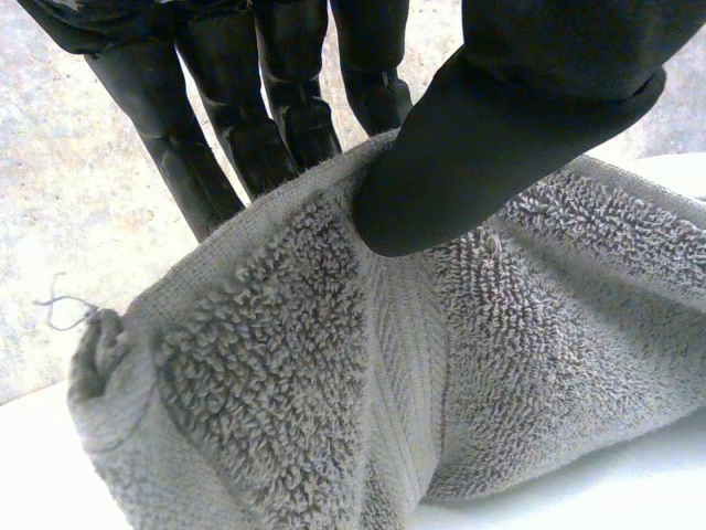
Do you think the point at (425, 62) or the point at (169, 218) is closer to the camera?
The point at (169, 218).
